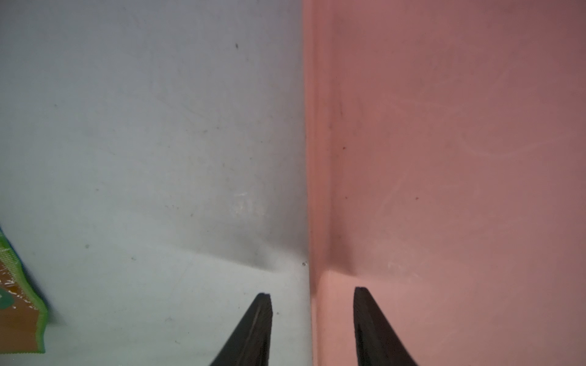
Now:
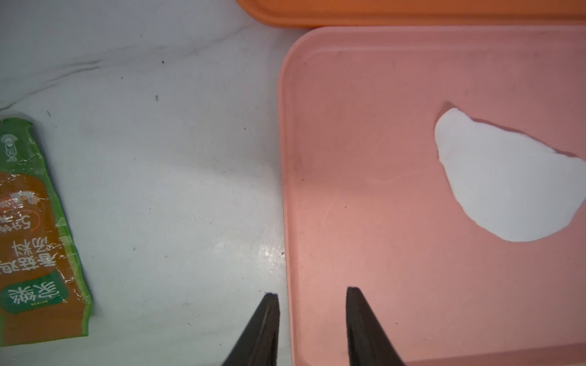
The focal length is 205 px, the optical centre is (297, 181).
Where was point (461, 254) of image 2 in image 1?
out of view
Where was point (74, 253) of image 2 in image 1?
[7, 249]
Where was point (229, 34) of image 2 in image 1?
out of view
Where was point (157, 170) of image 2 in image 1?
[97, 126]
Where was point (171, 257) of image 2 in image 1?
[141, 261]
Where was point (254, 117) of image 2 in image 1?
[256, 20]
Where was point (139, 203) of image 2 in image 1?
[79, 181]
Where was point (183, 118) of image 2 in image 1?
[123, 25]
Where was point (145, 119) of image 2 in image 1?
[56, 28]
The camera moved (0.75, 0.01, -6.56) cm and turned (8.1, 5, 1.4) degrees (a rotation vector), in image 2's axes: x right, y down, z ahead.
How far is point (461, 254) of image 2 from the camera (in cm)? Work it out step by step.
Match in image 1: out of view, so can't triangulate
Estimated depth ≈ 17.2 cm
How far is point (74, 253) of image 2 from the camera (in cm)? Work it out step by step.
Match in image 1: (7, 249)
Lens distortion: small
With the camera's turn undone = (7, 249) rotated by (-8.1, -5, -1.4) degrees = (-76, 306)
Parallax in x = -76 − 74 = -150 px
Pixels from centre = -76 − 297 = -373 px
Depth = (focal length × move right − pixels from centre × move ahead) / parallax = (205 × 0.75 − (-373) × (-6.56)) / (-150) = (153.75 − 2446.88) / (-150) = -2293.13 / (-150) = 15.3 cm
